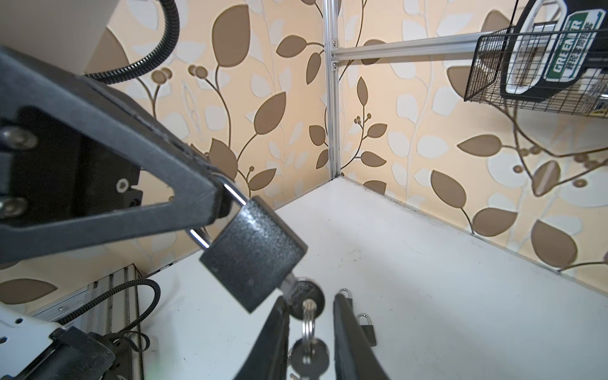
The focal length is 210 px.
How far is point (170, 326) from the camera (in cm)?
42.1
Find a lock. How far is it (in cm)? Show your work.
Location: (256, 251)
Edge pixels: (207, 268), (271, 208)
Span in the image = sqrt((271 - 207)^2 + (268 - 208)^2) = 88 px
True span: about 3.0 cm
Distance from the camera = focal length * true span / span in the image = 210 * 3.0 / 88 = 7.2 cm
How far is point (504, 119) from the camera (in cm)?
45.5
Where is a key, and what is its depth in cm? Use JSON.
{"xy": [309, 358], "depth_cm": 7.5}
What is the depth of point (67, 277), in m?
0.492
